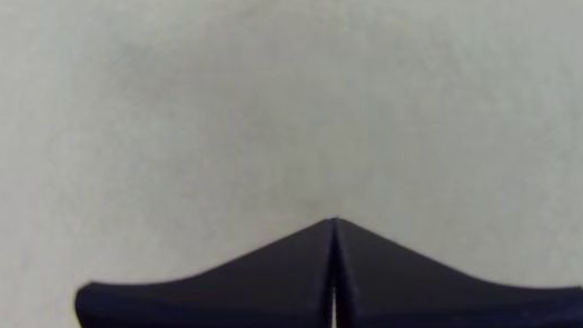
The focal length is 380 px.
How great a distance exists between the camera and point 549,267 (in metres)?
0.217

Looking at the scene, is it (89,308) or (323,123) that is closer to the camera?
(89,308)

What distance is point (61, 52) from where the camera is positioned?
178mm

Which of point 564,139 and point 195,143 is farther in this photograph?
point 564,139

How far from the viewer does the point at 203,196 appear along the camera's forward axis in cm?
18.7

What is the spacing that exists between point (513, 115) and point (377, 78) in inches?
3.83

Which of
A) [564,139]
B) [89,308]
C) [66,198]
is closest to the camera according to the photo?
[89,308]

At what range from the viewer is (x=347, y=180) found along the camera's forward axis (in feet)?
0.650

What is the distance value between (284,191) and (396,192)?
61 mm

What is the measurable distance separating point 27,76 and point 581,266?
0.389m

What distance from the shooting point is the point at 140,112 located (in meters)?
0.184

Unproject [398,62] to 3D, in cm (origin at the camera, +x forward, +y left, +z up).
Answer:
(20.5, -6.0, 5.7)

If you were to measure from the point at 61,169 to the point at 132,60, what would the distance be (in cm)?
6.9

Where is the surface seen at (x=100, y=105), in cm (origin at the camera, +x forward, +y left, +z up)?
(18.1, 10.0, 2.8)

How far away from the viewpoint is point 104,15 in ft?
0.596

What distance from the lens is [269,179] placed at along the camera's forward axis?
0.631 feet

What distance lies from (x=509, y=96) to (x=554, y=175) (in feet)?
0.220

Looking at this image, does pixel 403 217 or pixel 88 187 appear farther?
pixel 403 217

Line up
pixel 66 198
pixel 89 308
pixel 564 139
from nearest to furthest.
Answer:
pixel 89 308, pixel 66 198, pixel 564 139

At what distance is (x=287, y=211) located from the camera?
0.193 metres

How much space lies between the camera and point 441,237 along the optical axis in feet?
0.673

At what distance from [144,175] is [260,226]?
64 mm

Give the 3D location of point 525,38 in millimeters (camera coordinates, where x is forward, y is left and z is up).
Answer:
(220, -162, 85)
